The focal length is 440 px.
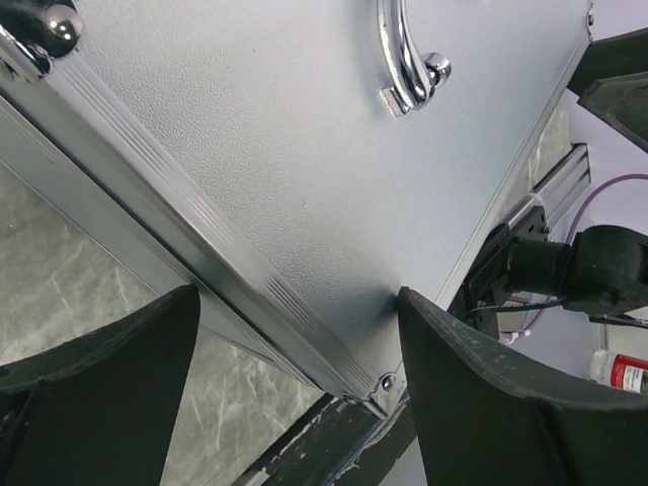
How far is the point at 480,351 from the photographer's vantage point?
0.294 feet

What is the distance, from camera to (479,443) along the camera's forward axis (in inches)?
3.02

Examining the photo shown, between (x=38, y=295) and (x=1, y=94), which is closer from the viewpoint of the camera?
(x=1, y=94)

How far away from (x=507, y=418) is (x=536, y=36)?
0.197 meters

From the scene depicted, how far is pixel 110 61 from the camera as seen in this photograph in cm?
8.7

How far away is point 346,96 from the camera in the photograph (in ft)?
0.424

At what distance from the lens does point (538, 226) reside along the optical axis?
1.909ft

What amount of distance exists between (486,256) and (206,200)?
456mm

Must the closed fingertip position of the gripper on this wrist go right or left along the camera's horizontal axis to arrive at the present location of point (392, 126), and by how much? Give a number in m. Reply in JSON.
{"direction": "right", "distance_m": 0.031}

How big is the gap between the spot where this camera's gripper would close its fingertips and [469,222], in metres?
0.076

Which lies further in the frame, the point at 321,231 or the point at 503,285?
the point at 503,285

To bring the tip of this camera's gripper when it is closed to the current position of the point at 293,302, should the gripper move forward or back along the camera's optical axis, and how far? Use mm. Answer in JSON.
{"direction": "back", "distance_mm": 29}

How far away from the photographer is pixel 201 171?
101mm

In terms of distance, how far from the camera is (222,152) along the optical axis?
0.343 ft

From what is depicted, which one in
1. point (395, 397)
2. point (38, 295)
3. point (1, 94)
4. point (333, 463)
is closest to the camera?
point (1, 94)

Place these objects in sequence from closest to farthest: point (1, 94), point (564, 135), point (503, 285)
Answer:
point (1, 94)
point (503, 285)
point (564, 135)

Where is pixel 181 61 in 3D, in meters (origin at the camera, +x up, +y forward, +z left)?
(0.041, 0.097, 0.032)

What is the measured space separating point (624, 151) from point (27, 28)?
0.769m

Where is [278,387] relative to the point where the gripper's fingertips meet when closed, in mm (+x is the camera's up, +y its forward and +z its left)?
(-90, 177, 24)

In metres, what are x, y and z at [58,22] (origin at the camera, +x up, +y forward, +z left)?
(0.041, 0.079, 0.049)

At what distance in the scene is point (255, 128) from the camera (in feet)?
0.362

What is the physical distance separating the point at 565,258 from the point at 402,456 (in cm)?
27.1

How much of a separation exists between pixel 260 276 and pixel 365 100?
0.063 metres

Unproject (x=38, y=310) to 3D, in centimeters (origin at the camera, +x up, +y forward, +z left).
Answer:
(-3.4, 21.6, 14.4)

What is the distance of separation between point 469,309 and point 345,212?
39.4 centimetres

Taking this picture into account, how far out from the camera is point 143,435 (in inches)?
3.97

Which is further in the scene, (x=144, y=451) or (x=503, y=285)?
(x=503, y=285)
